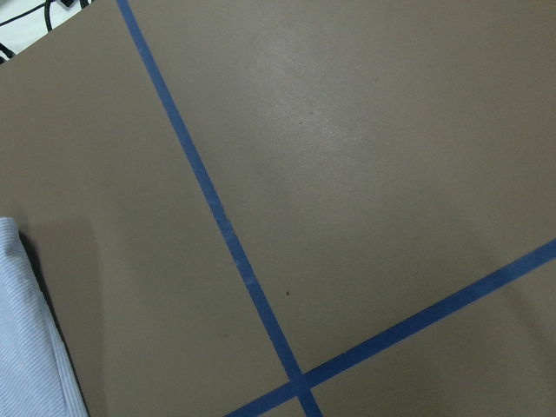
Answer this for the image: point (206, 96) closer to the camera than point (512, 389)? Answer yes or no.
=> No
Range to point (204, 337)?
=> 0.29 m
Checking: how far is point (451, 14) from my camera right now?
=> 0.31 m
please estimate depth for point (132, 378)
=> 0.30 m
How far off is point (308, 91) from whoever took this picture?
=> 0.32 m
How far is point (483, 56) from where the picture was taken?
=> 0.29 m
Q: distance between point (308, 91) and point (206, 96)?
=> 0.09 m
